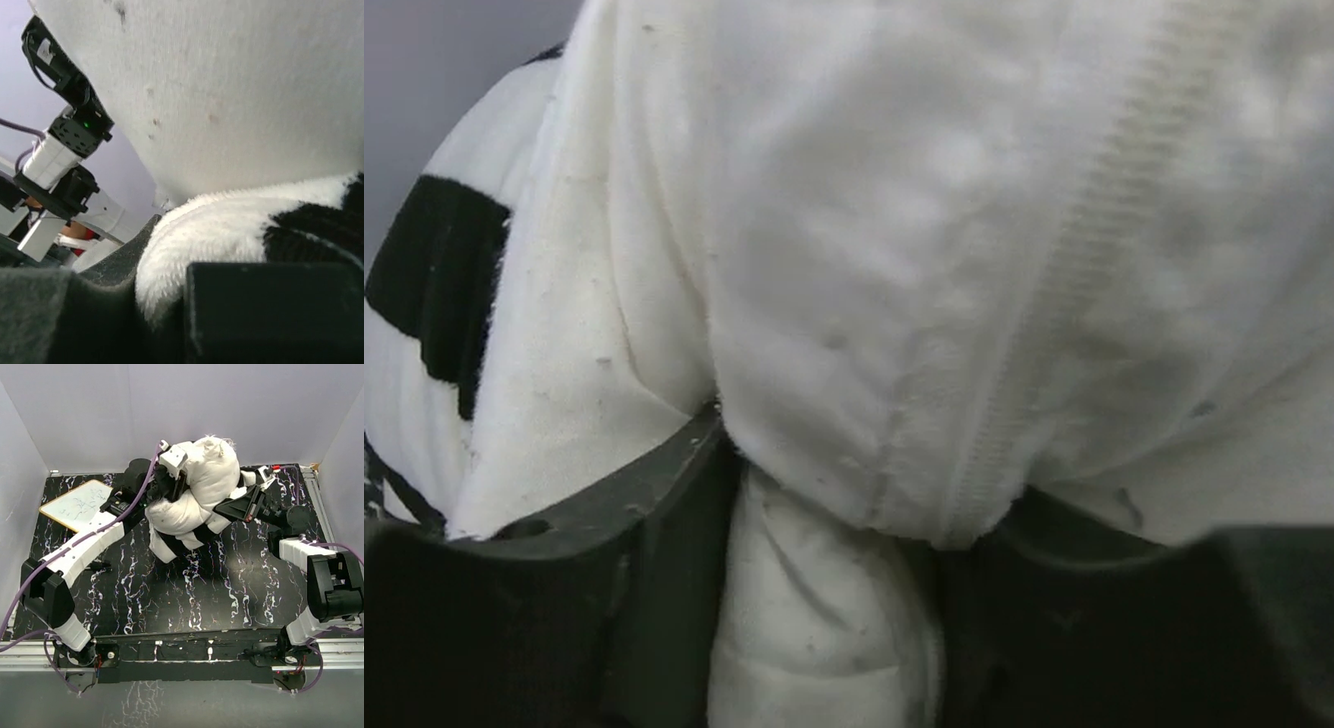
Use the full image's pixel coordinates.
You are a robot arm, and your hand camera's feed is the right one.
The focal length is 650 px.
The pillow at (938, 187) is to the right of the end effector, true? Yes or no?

Yes.

